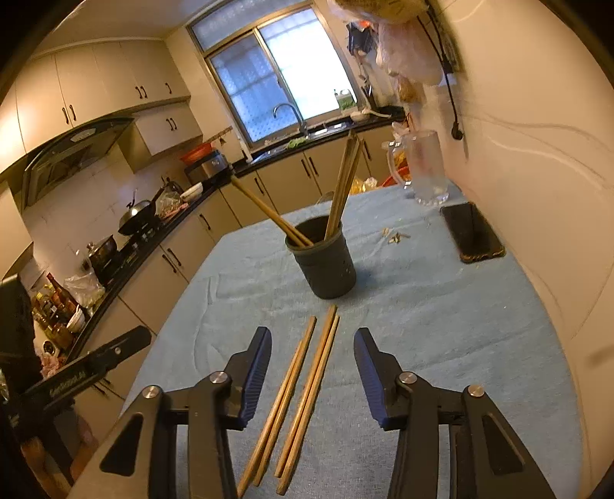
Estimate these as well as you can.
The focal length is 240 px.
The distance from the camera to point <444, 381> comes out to nineteen centimetres.
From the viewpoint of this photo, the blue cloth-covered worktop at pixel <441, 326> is twenty-four centimetres away.
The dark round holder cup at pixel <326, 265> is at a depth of thirty-one centimetres.
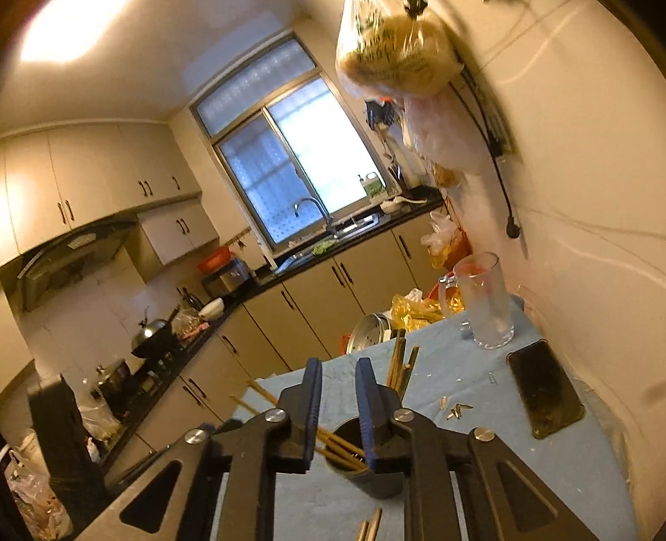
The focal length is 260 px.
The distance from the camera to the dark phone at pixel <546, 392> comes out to twenty-three centimetres.
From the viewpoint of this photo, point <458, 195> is ninety-six centimetres away.
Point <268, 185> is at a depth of two hundred eleven centimetres.
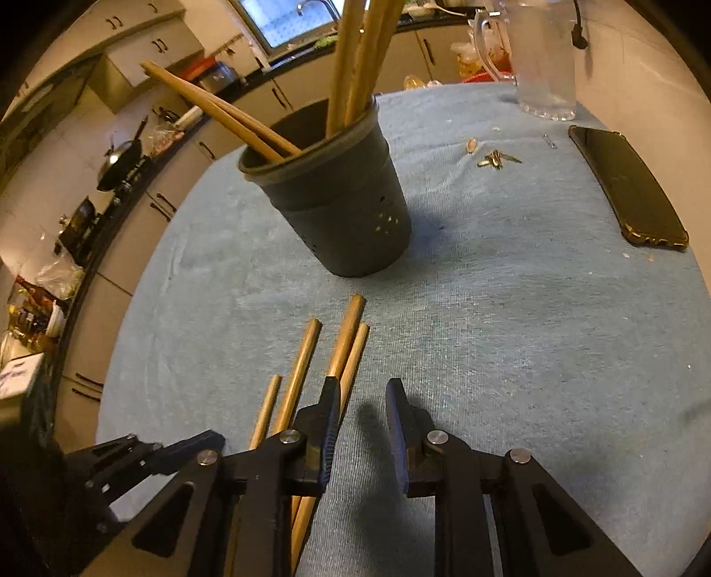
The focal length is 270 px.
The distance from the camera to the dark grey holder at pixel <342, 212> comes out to thirteen centimetres.
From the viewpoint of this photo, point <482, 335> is fourteen centimetres away.
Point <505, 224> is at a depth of sixteen centimetres.
